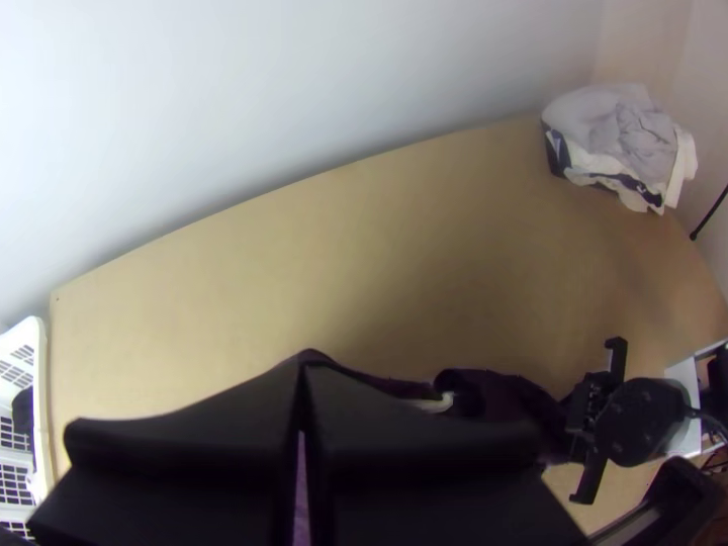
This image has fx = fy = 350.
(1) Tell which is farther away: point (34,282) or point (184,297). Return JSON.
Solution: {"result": "point (34,282)"}
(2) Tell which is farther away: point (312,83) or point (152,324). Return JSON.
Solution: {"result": "point (312,83)"}
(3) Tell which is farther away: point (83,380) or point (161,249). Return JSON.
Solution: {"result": "point (161,249)"}
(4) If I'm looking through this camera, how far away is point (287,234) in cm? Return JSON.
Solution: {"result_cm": 50.0}
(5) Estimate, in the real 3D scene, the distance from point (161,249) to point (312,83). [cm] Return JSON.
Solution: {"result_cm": 38.1}
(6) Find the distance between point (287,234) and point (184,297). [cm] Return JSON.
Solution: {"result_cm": 17.7}
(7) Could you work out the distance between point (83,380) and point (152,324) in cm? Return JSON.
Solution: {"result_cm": 15.0}
